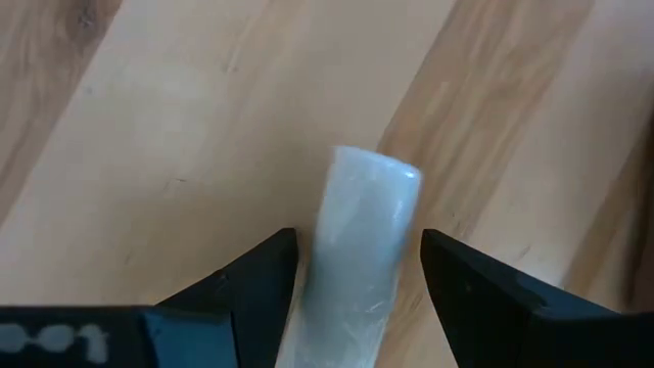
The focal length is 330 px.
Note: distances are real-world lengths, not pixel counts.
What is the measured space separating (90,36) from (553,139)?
136mm

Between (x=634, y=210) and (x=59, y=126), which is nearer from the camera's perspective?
(x=59, y=126)

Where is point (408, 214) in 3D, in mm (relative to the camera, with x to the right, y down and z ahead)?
(23, 8, 96)

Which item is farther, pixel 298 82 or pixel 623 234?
pixel 623 234

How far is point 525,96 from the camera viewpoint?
0.331ft

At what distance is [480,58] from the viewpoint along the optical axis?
0.10 meters

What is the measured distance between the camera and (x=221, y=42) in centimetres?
8.8

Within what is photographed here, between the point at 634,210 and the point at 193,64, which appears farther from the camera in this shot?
the point at 634,210

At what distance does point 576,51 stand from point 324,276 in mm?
104

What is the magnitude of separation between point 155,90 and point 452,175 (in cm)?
8.8

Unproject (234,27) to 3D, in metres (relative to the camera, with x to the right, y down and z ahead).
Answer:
(-0.025, -0.043, 0.088)

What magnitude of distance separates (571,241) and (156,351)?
0.12m

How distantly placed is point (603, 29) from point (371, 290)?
4.23 inches

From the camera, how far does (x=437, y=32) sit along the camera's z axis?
95 mm

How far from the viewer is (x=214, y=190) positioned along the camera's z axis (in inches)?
3.66

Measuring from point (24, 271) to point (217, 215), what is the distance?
0.176 feet

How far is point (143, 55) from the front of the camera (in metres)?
0.09

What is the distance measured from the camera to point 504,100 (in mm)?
100

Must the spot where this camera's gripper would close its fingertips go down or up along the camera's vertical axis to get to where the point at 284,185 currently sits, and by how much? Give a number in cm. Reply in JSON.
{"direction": "up", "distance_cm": 2.0}

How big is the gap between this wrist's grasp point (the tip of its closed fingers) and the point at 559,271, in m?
0.07

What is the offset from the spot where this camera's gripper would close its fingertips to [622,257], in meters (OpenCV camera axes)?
(0.092, 0.005, 0.004)

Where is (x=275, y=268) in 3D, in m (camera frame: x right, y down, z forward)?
(-0.014, 0.020, 0.083)

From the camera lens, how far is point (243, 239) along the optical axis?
0.10 metres

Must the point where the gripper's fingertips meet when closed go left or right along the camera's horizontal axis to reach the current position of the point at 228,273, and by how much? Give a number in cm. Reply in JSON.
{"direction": "left", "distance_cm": 3.3}

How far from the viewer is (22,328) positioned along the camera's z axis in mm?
35
